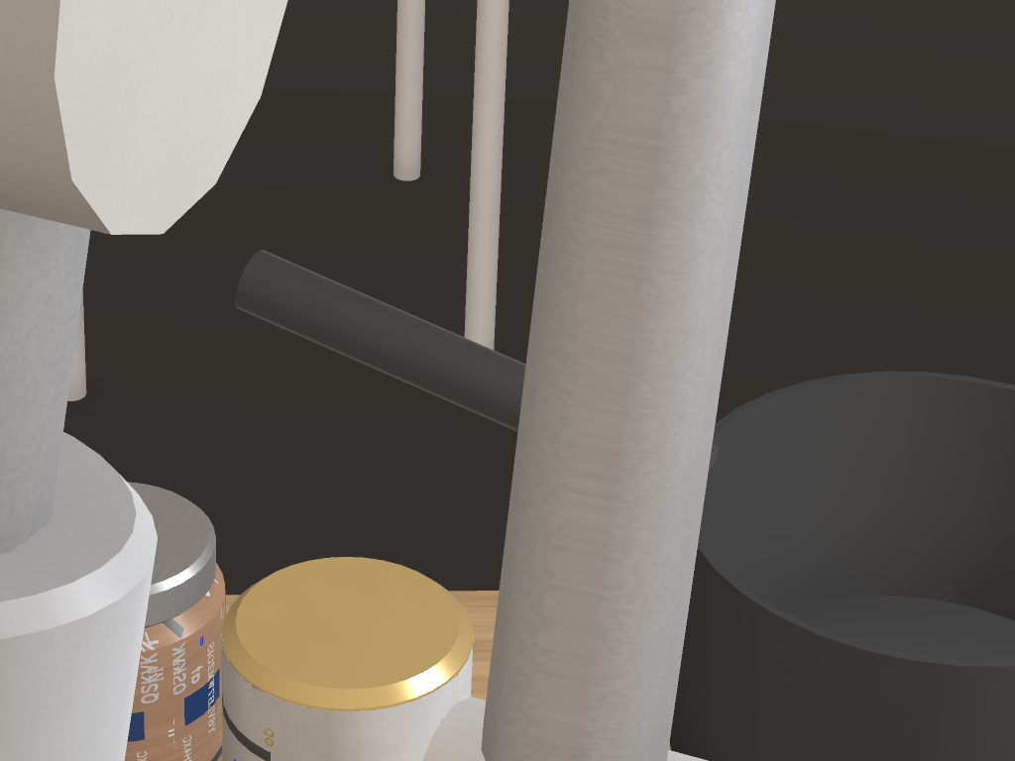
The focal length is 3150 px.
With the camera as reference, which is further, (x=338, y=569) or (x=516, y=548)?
(x=338, y=569)

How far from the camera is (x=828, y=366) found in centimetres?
297.9

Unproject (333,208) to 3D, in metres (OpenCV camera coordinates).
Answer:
(-0.177, -0.175, 3.205)

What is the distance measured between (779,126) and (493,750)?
268.1 centimetres

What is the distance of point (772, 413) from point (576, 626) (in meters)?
0.349

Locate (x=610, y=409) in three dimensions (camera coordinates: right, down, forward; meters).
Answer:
(0.023, 0.007, 0.718)

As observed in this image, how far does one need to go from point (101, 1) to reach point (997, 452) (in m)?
0.803

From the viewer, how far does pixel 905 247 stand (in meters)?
3.183

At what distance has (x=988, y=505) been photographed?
1107 millimetres

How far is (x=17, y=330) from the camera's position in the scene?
1.163 feet

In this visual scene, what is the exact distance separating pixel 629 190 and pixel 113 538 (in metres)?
0.338

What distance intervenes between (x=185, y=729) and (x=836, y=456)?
0.877ft

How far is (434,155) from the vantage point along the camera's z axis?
3.313 meters

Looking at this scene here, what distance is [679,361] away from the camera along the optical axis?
71.6 cm

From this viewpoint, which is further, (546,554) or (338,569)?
(338,569)

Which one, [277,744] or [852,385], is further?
[852,385]

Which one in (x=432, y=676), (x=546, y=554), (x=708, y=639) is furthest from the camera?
(x=708, y=639)

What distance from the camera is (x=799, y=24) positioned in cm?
362.6

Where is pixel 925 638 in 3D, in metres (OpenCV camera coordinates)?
(0.147, 0.091, 1.112)

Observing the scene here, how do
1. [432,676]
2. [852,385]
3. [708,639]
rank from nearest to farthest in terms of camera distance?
[432,676], [708,639], [852,385]

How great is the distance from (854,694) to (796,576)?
0.529ft

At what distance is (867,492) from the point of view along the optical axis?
3.643ft

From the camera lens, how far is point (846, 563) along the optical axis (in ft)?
3.688
